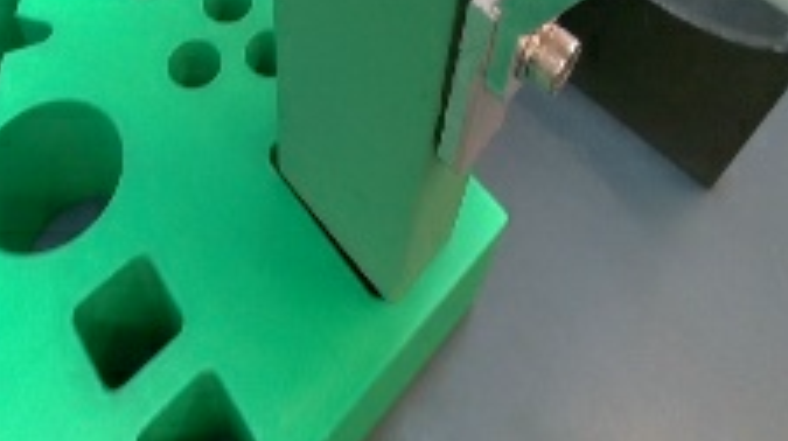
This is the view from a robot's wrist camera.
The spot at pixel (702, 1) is 2 cm above the table.
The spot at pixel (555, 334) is 0 cm above the table.
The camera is 21 cm above the table.
